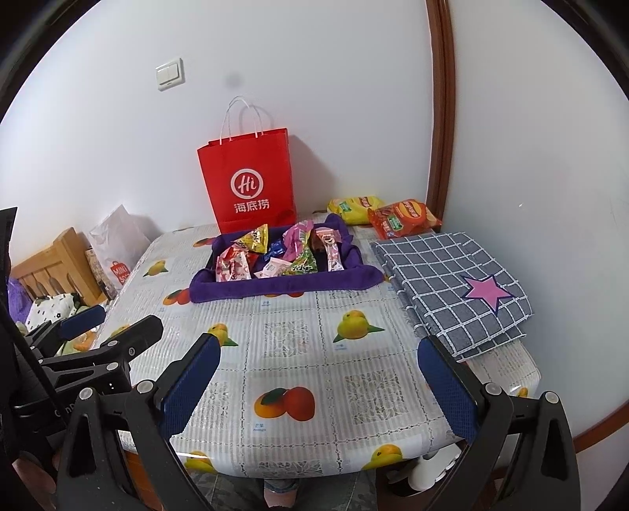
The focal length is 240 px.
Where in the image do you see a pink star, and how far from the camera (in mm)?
(487,293), 380 mm

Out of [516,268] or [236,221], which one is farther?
[236,221]

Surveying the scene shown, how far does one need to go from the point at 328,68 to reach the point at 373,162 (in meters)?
0.322

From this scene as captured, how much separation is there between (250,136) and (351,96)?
303 mm

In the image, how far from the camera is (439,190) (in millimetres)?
721

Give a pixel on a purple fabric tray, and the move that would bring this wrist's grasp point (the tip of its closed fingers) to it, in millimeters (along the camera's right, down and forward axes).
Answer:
(274, 289), offset (-88, 6, 328)

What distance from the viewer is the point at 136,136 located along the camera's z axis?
1.665 feet

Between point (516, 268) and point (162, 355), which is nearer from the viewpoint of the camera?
point (162, 355)

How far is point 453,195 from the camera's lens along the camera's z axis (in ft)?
2.209

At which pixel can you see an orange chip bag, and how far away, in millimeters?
(400, 217), 596 millimeters

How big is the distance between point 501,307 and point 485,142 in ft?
1.395

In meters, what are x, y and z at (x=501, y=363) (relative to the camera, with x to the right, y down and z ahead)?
(0.295, 0.157, 0.290)

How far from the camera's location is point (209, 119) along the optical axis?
1.765 ft

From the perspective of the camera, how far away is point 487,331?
1.041 feet

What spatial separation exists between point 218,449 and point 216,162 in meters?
0.587

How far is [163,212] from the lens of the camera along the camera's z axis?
0.687m

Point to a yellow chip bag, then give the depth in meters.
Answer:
[351, 206], 0.656 meters

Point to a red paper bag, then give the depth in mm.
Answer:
(248, 184), 570 mm

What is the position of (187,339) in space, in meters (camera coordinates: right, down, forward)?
(-0.239, 0.130, 0.376)

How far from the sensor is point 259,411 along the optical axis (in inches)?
10.88

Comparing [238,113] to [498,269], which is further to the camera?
[238,113]

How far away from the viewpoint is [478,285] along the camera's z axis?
40.5 centimetres
